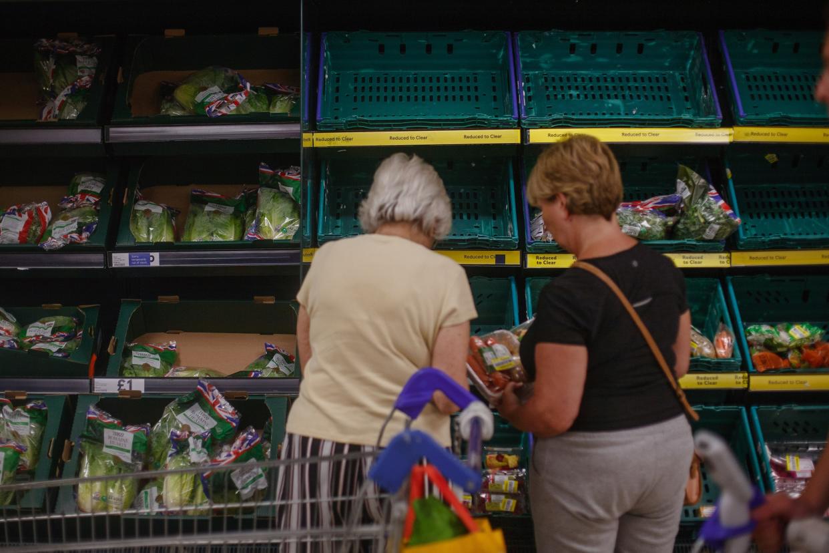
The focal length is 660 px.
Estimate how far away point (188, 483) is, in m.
2.60
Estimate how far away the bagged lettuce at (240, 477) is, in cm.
251.2
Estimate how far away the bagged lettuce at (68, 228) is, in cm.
283.0
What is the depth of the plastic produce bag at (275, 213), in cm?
288.1
